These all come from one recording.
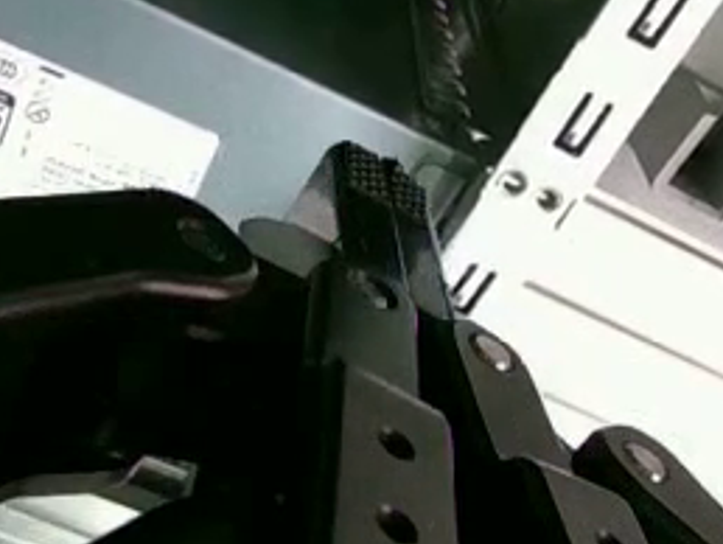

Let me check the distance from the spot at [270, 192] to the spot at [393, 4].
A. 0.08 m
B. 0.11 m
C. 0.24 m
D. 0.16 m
A

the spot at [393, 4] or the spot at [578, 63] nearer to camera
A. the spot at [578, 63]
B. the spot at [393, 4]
A

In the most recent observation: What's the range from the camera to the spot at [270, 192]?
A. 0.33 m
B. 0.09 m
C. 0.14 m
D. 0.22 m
D

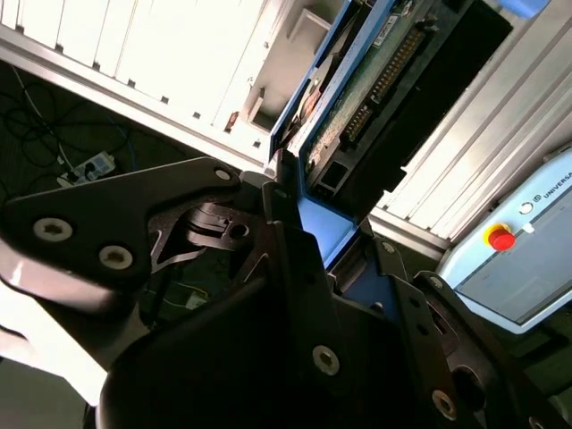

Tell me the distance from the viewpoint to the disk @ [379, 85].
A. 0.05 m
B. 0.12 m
B

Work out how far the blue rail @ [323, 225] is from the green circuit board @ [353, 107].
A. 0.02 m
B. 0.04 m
B

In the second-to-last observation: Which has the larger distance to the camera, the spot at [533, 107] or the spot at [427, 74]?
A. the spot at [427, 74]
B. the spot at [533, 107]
A

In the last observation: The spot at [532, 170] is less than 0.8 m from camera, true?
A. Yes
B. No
A

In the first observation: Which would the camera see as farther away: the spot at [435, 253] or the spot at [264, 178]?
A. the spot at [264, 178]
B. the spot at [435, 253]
A

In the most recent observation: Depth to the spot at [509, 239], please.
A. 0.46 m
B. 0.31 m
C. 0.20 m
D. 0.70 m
A

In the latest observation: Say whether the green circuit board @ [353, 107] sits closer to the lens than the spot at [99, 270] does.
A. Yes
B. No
B

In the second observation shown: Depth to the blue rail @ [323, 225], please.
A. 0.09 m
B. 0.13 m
B

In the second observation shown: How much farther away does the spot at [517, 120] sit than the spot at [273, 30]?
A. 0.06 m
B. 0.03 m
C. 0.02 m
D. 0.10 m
A

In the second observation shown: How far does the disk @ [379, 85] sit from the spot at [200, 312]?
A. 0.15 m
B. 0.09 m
B

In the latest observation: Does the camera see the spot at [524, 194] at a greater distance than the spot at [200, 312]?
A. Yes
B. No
A

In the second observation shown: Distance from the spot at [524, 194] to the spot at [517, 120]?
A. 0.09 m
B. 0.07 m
A

